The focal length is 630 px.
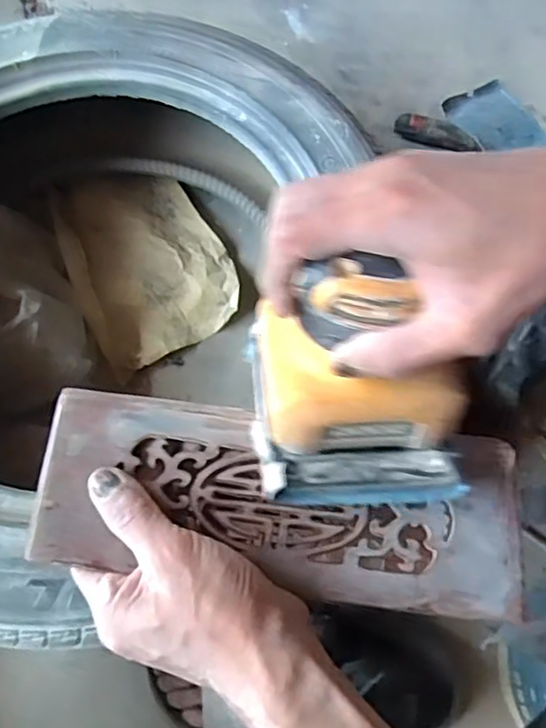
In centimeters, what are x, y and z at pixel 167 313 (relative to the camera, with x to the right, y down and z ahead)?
(-12.6, -6.1, 73.3)

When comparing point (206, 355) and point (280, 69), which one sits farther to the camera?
point (206, 355)

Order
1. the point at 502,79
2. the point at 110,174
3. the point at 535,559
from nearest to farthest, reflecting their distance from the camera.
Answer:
the point at 535,559 → the point at 110,174 → the point at 502,79

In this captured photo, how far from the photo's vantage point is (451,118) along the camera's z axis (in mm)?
842

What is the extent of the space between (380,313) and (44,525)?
212 millimetres

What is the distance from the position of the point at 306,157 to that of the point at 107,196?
305 mm

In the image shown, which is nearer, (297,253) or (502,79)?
(297,253)

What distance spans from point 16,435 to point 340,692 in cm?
48.6

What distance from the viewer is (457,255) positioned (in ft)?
0.805

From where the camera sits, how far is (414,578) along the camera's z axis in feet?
1.140

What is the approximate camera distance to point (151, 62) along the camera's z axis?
600mm

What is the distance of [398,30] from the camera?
35.42 inches

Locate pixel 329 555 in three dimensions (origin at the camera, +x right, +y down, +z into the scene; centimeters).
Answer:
(2.9, 9.8, 34.7)

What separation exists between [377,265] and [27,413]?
0.517m

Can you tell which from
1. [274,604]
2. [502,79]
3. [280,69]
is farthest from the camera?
[502,79]

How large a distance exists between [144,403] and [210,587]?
109 millimetres

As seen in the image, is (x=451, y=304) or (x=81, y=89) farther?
(x=81, y=89)

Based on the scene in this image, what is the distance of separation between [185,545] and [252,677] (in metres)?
0.062

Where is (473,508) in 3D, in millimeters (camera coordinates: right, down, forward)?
(107, 76, 360)

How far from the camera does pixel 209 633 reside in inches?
11.75

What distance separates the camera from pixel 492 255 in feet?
0.796

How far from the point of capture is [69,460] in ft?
1.158

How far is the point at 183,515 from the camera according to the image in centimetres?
35.0
